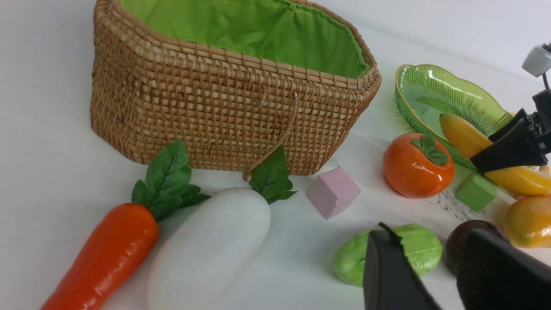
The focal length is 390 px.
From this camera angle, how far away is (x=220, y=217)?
292 millimetres

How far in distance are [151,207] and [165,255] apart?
0.048 metres

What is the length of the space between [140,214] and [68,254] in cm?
5.9

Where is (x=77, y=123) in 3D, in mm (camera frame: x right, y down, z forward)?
(-188, -34, 364)

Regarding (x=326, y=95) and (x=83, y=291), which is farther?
(x=326, y=95)

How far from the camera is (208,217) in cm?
28.9

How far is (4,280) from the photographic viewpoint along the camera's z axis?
252mm

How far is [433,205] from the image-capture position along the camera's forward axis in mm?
475

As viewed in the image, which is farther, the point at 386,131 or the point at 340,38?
the point at 386,131

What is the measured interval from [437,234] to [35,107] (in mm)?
431

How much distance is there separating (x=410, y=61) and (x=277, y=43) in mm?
415

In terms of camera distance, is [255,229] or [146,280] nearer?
[146,280]

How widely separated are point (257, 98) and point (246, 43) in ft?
0.494

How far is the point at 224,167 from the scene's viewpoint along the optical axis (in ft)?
1.268

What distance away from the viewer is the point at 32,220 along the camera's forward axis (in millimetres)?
286

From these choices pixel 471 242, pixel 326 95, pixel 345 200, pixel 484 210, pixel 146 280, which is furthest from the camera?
pixel 484 210

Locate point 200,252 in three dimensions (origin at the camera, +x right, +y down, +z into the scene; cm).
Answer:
(-5.4, 6.4, 27.0)

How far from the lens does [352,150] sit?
497 millimetres

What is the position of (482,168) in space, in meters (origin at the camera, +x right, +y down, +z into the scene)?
(0.256, 0.011, 0.491)

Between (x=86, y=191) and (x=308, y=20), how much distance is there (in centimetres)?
28.2

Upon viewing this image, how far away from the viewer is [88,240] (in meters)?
0.266

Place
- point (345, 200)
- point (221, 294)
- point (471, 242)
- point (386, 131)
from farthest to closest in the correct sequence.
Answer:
1. point (386, 131)
2. point (345, 200)
3. point (221, 294)
4. point (471, 242)

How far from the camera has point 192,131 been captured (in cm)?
34.3
